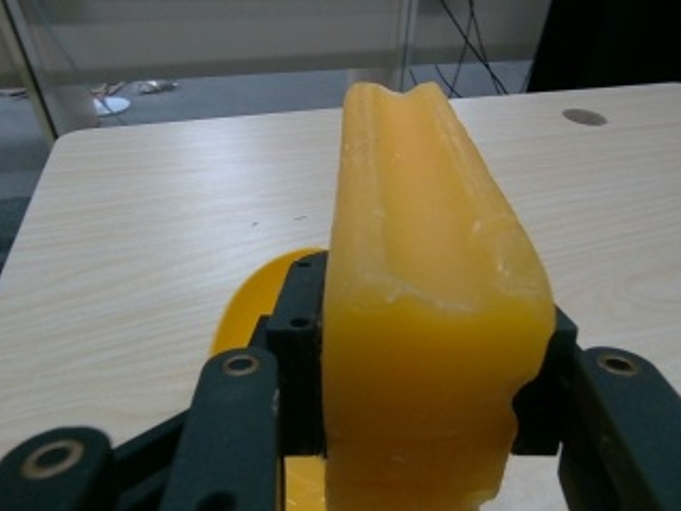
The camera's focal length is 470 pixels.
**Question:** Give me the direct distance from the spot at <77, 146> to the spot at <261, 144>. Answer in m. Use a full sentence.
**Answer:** The real-world distance between the spot at <77, 146> and the spot at <261, 144> is approximately 0.158 m.

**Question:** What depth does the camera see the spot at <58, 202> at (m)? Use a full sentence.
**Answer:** From the viewpoint of this photo, the spot at <58, 202> is 0.346 m away.

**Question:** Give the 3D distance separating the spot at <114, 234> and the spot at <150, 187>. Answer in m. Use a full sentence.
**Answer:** Measured point to point, the spot at <114, 234> and the spot at <150, 187> are 0.063 m apart.

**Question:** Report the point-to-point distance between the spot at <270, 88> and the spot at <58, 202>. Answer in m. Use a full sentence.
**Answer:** The distance of the spot at <270, 88> from the spot at <58, 202> is about 1.939 m.

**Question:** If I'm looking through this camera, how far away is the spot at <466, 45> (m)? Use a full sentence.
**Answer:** The camera's distance to the spot at <466, 45> comes out to 1.565 m.

